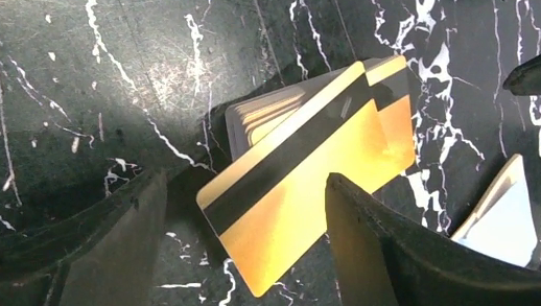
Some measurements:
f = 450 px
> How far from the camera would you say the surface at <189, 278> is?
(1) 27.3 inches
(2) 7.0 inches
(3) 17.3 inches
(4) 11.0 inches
2
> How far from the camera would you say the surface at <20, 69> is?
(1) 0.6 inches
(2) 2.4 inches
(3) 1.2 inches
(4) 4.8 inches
4
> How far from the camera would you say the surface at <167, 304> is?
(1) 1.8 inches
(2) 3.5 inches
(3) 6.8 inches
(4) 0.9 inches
3
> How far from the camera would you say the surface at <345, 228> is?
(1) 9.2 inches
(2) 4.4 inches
2
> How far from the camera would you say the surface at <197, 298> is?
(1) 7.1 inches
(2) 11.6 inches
1
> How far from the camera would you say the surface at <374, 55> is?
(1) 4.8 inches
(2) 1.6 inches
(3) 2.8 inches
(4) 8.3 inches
4
